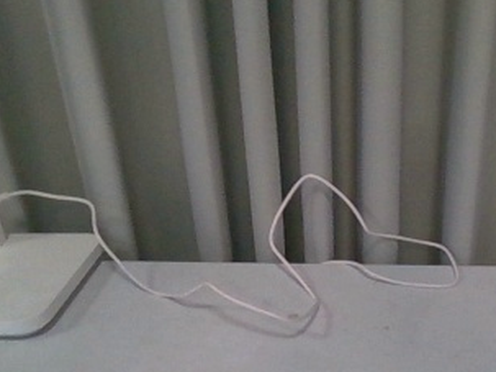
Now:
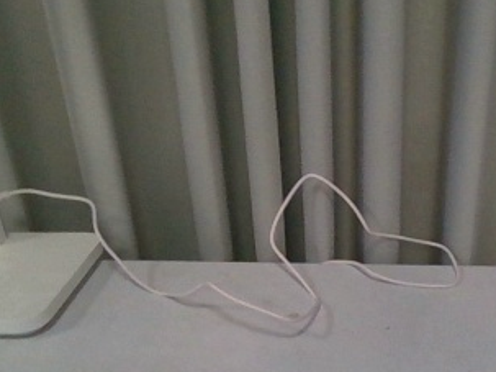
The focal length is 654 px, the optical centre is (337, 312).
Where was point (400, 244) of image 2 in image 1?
[398, 245]
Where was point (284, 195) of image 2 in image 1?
[282, 196]
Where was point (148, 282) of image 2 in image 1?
[147, 283]
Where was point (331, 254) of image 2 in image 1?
[330, 255]
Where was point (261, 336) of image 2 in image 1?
[260, 337]
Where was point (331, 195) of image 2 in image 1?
[330, 196]
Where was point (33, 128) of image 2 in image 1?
[32, 130]
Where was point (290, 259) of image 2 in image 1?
[289, 260]
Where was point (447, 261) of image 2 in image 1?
[446, 261]
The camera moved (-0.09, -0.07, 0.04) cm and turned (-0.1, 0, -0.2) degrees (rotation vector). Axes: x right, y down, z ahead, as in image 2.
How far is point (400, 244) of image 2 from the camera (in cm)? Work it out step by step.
In image 1: (398, 245)
Lens distortion: small
With the camera's turn undone = (398, 245) rotated by (0.1, 0, 0.2) degrees = (398, 244)
Disparity in x = 398 - 400 = -2 px, too small to triangulate
Depth ≈ 62.4 cm
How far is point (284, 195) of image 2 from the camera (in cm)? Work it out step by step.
In image 1: (282, 196)
Lens distortion: small
With the camera's turn undone = (282, 196) rotated by (0.1, 0, 0.2) degrees = (282, 195)
Disparity in x = 282 - 284 = -2 px, too small to triangulate
Depth ≈ 61.2 cm
